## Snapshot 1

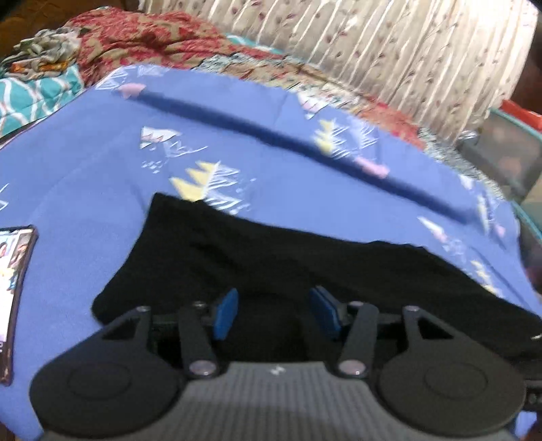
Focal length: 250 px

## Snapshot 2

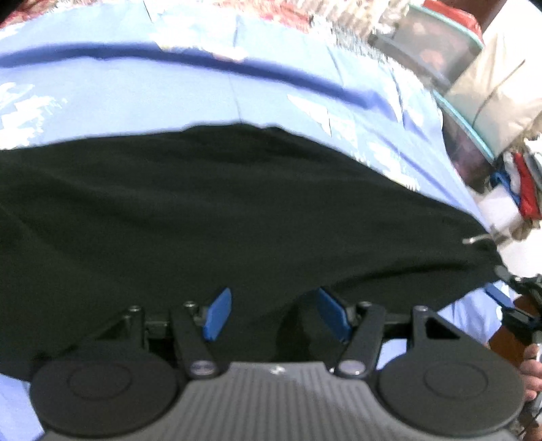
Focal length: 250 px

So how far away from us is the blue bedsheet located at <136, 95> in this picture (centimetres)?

around 26.7 centimeters

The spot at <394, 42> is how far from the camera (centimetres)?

around 91.0 centimeters

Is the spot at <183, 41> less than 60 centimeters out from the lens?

yep

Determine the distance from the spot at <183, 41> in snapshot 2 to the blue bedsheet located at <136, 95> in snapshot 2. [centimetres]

around 17.7 centimeters

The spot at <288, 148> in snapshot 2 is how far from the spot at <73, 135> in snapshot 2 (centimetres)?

around 24.7 centimeters

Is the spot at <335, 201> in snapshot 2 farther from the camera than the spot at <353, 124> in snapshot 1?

nope

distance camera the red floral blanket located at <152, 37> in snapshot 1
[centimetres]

around 51.9 centimeters

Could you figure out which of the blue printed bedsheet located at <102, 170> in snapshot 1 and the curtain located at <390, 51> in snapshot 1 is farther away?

the curtain

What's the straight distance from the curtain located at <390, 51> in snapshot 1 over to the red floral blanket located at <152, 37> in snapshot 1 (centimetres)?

around 107.4 centimeters

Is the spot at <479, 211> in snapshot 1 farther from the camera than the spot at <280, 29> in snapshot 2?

yep

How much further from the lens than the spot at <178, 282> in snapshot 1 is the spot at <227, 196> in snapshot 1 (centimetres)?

around 14.0 centimeters

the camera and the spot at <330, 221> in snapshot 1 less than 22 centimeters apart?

nope

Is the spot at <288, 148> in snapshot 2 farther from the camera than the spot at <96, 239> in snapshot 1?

yep

